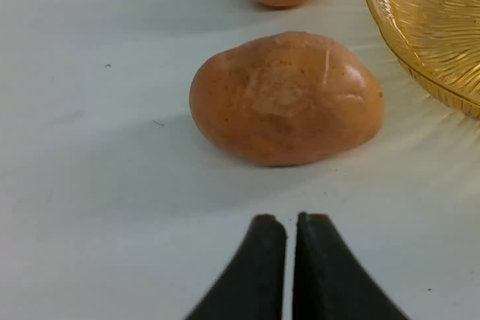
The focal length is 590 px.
For a two-finger grasp, how wide is the potato at pixel (285,91)? Tell me briefly. It's about 3.3 inches across.
In this picture, how far from the camera is the potato at pixel (285,91)? Tell me briefly. 9.9 inches from the camera.
